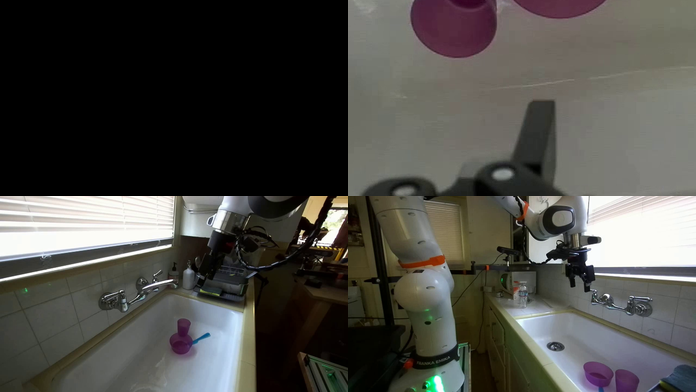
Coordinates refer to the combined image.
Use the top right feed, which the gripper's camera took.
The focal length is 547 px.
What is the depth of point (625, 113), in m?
0.608
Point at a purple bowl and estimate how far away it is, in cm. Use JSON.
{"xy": [563, 1], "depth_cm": 54.9}
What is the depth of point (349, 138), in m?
0.572
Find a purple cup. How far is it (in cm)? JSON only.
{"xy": [452, 31], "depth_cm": 52.6}
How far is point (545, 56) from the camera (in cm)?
61.0
